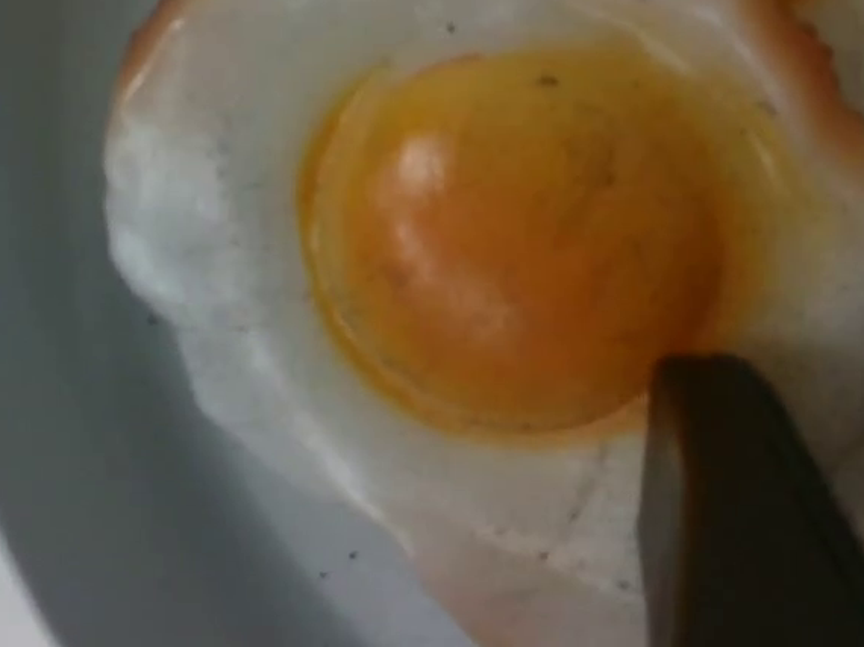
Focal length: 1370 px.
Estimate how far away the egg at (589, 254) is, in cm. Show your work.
Physical size ≈ 6.0 cm
Opposite edges: (371, 516), (787, 18)
Size in the image = √((787 - 371)² + (516 - 18)²) = 649 px
Depth = focal length · physical size / size in the image = 1370 · 6.0 / 649 = 12.7 cm
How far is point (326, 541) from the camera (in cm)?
15.1
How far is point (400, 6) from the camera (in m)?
0.12
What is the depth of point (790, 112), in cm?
11.2
